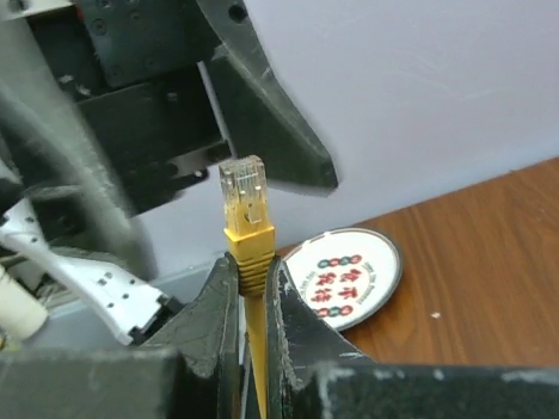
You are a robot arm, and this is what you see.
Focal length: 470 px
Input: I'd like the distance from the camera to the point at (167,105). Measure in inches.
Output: 7.5
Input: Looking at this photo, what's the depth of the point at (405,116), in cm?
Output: 69.2
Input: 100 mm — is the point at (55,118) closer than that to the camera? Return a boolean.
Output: False
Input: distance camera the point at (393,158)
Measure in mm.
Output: 732
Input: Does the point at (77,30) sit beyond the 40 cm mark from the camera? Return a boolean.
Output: False
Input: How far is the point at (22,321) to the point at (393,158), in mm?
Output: 719
